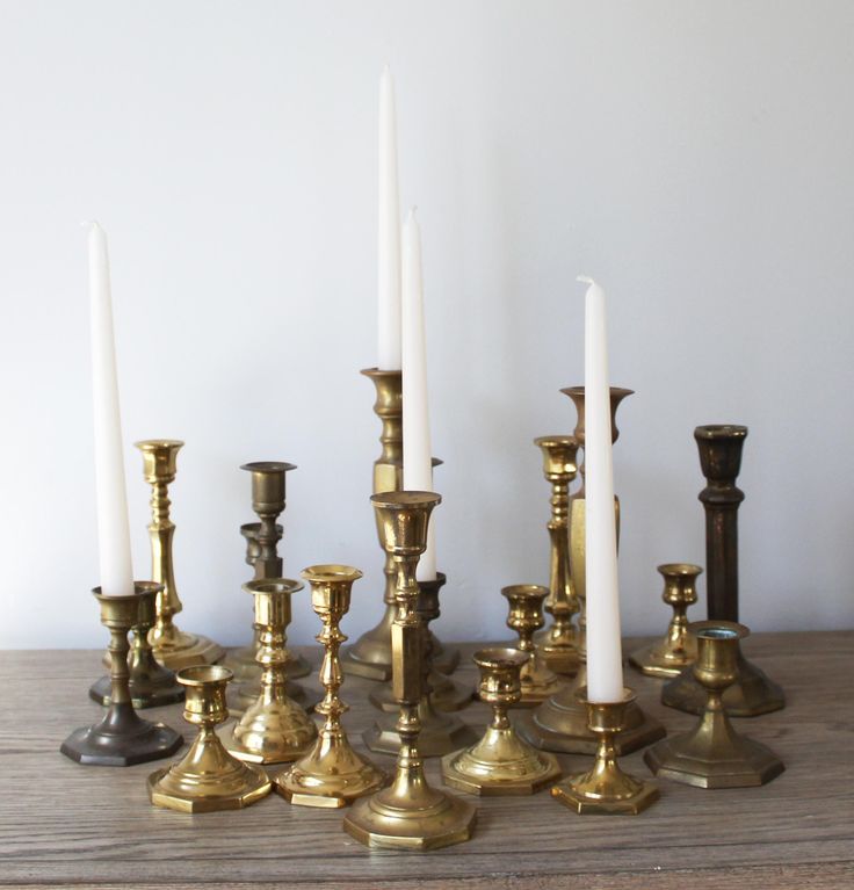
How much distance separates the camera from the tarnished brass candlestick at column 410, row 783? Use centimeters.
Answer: 117
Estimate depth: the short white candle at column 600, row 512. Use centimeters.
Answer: 118
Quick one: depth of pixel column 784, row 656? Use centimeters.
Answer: 150
